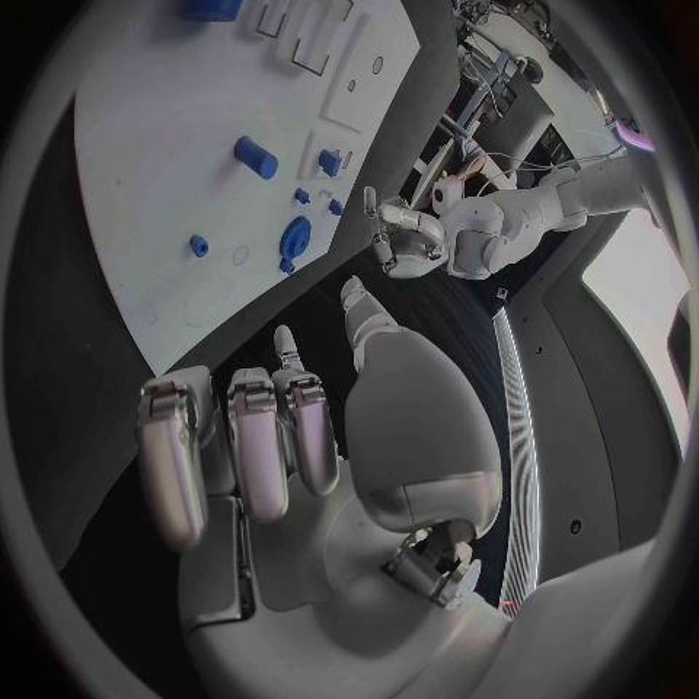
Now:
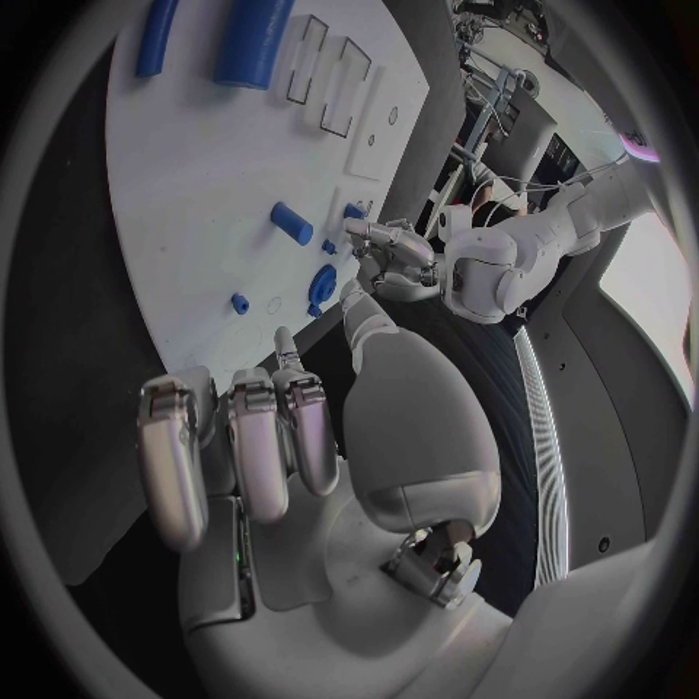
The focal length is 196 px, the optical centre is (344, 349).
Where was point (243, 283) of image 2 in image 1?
[205, 225]
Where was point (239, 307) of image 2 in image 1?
[198, 250]
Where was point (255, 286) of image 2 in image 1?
[218, 230]
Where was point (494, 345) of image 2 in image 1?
[473, 324]
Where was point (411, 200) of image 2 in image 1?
[395, 162]
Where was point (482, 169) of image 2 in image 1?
[474, 147]
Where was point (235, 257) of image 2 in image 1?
[194, 193]
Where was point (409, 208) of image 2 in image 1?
[393, 172]
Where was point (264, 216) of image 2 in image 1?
[226, 149]
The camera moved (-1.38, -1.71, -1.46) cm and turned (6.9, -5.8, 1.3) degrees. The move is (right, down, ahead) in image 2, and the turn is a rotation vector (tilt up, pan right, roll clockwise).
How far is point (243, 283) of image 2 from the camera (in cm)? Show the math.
In image 1: (205, 225)
Lens distortion: too large to triangulate
Depth by eye ≈ 16.4 cm
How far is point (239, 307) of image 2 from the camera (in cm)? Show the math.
In image 1: (198, 250)
Lens distortion: too large to triangulate
Depth by eye ≈ 15.6 cm
